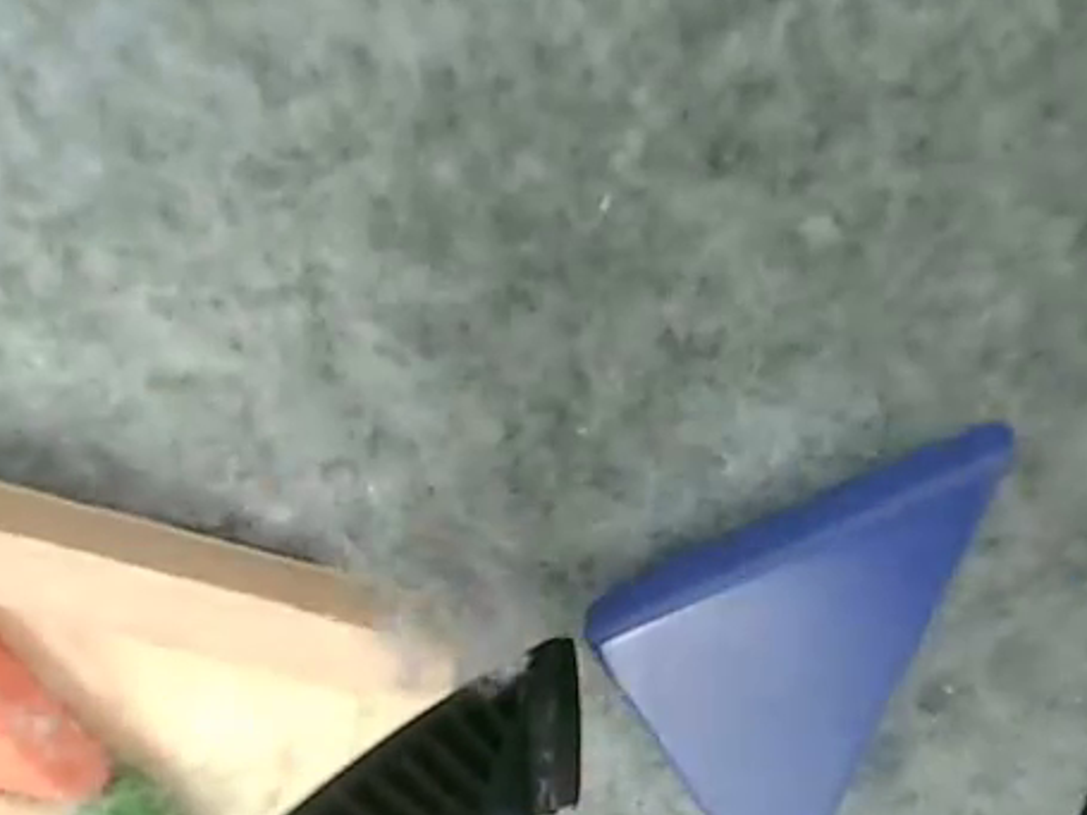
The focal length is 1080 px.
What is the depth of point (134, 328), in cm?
11.3
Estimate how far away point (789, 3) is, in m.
0.098
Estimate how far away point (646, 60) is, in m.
0.100
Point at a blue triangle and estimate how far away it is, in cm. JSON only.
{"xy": [760, 648], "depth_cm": 11.8}
